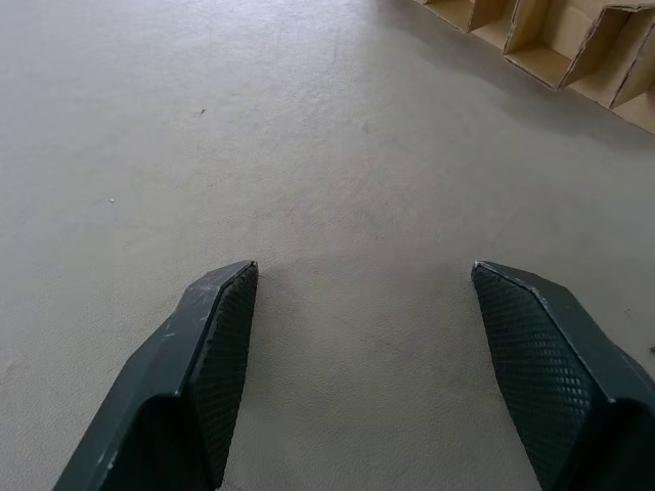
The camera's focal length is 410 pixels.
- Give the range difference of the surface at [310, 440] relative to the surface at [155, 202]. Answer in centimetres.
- approx. -3.6 cm
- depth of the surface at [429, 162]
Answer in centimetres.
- approx. 13.2 cm
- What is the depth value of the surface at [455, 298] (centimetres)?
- approx. 10.5 cm
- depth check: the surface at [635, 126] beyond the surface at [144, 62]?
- no
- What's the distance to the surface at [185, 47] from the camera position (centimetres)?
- approx. 15.6 cm
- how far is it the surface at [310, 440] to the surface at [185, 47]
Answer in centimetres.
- approx. 14.8 cm
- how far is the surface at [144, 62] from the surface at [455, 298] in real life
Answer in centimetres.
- approx. 15.2 cm
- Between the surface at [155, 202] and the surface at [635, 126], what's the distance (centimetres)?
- approx. 15.9 cm
